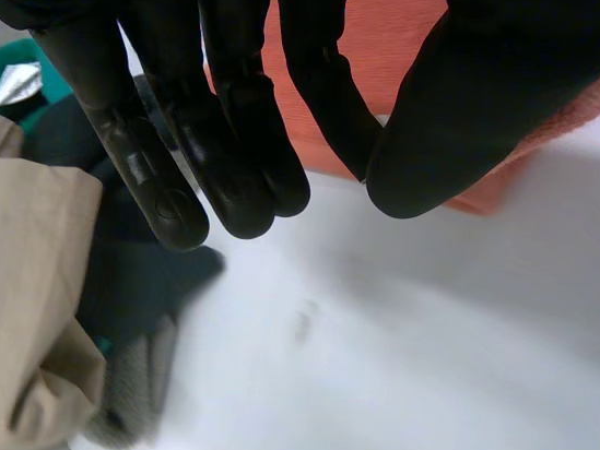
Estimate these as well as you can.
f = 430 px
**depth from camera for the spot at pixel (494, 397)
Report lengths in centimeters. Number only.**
21.6

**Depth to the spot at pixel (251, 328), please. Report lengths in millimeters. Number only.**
295

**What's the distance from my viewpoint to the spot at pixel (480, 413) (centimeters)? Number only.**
21.8

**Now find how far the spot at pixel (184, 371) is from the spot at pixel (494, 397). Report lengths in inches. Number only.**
8.4

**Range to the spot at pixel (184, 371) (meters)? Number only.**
0.318

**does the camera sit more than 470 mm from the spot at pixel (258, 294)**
Nope

